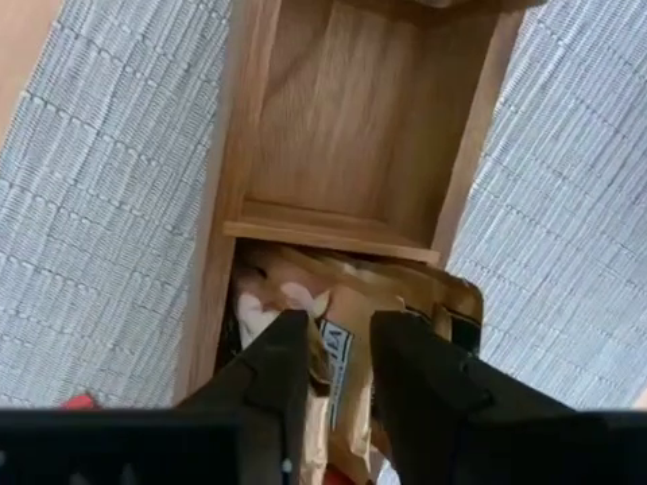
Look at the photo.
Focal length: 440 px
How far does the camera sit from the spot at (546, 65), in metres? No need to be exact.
0.19 m
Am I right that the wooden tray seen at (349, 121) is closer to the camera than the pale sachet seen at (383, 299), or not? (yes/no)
no
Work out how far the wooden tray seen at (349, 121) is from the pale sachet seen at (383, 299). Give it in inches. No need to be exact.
3 in
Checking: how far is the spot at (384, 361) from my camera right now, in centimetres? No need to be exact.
9 cm
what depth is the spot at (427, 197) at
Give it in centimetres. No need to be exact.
15 cm
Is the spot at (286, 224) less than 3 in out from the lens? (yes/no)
no
